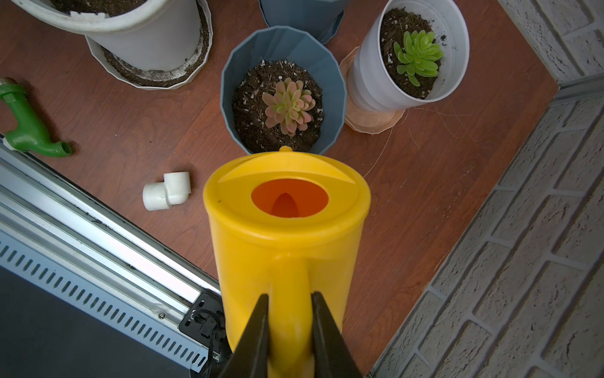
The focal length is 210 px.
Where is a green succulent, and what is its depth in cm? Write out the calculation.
Position in the image: (422, 53)
Endpoints: (415, 31), (421, 76)
Span in the image = √((421 - 415)² + (76 - 31)²) = 45 px
Physical span ≈ 5.6 cm
Depth = focal length × physical span / span in the image = 210 × 5.6 / 45 = 26.1 cm
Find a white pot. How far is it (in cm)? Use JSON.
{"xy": [374, 91], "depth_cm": 27.8}
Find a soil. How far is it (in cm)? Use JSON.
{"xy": [263, 139], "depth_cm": 26.7}
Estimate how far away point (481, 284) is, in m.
0.395
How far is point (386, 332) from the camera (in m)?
0.434
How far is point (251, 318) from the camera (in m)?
0.072
